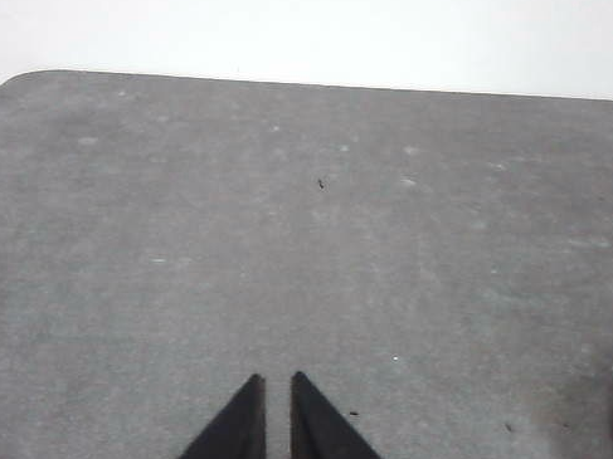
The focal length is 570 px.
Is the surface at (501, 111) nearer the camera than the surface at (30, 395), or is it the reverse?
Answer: The surface at (30, 395) sits closer.
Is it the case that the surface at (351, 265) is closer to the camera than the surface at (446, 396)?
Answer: no
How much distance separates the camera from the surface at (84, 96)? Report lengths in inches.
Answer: That's 24.9 inches.
